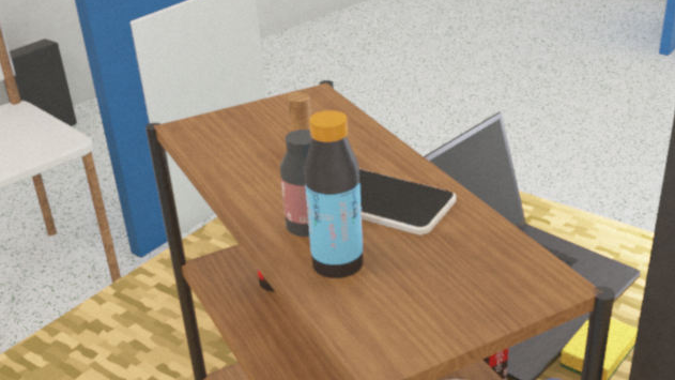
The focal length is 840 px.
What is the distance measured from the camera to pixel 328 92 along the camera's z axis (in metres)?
1.07

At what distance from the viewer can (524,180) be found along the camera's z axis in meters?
2.90

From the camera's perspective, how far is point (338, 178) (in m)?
0.68

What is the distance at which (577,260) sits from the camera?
140.3cm

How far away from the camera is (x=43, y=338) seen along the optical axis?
133.3 cm

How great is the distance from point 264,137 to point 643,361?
0.55 meters

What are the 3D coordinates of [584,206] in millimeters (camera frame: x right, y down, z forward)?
(815, 53, 2743)

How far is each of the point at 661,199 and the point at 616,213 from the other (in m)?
1.80

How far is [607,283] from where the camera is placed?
1.35 metres

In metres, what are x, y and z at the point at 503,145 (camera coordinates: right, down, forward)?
(0.288, -0.078, 1.457)

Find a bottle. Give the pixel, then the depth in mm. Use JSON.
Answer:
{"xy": [333, 198], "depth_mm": 693}

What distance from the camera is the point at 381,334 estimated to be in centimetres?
66.7

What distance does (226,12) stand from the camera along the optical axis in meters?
2.61

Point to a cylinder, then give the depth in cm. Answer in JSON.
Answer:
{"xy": [300, 111], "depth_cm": 94.2}
